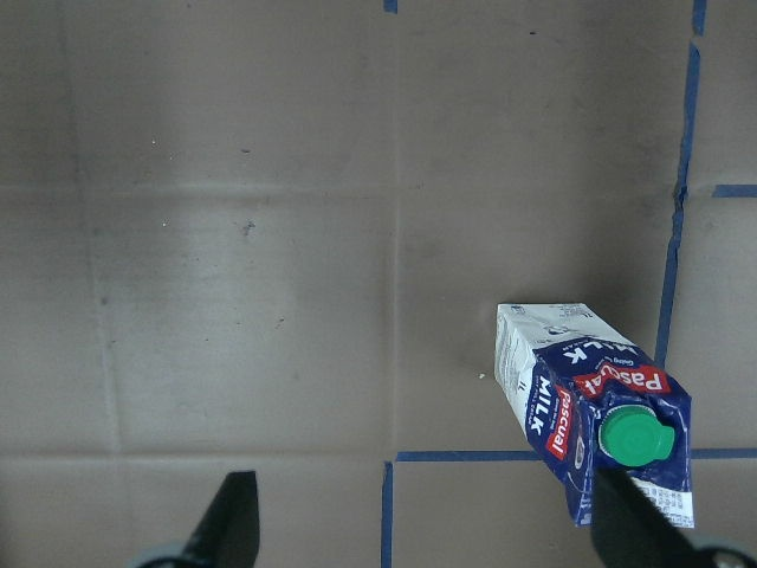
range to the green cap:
0.28 m
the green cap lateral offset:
0.12 m right
